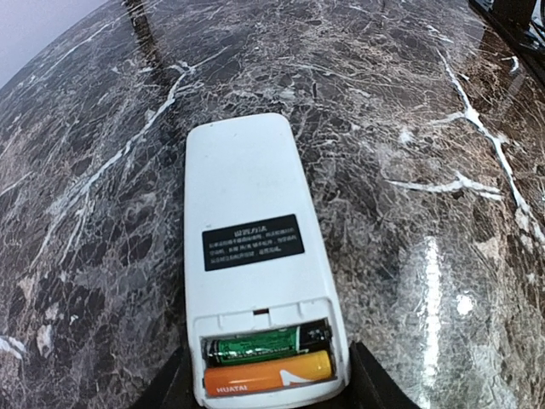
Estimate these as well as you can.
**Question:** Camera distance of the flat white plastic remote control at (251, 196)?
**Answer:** 11.8 centimeters

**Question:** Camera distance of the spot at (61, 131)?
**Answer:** 19.5 centimeters

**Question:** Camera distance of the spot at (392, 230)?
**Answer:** 12.4 centimeters

